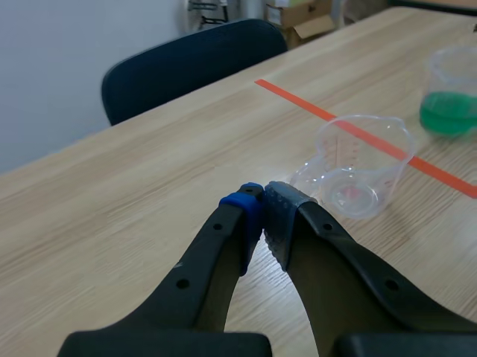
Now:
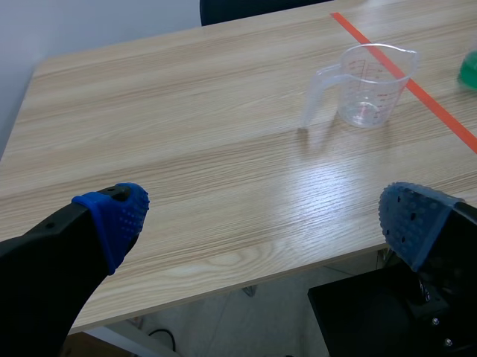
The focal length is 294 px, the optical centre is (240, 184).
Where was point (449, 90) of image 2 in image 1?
[423, 141]
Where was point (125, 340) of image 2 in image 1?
out of view
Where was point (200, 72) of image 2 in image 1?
[127, 191]
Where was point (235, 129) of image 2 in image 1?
hidden
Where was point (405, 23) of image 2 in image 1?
[335, 77]
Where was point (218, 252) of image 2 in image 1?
out of view
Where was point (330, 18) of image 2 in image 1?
[256, 86]
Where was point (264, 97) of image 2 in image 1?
hidden
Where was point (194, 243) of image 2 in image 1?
out of view
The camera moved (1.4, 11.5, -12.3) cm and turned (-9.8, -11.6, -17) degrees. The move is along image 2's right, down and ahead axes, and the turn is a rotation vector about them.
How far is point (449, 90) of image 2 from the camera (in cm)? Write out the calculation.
Same point in image 1: (423, 141)
Lens distortion: small
With the camera's turn undone = (423, 141) rotated by (9.8, 11.6, 17) degrees = (539, 154)
Disparity in x = 539 − 449 = 90 px
Pixels from centre = 539 − 240 = 299 px
Depth = (focal length × move right − pixels from centre × move ahead) ÷ disparity = (294 × 1.4 − 299 × (-12.3)) ÷ 90 = (411.6 − (-3677.7)) ÷ 90 = 4089.3 ÷ 90 = 45.4 cm
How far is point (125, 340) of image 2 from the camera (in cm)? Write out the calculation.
Same point in image 1: out of view, so can't triangulate
Estimated depth ≈ 55.1 cm
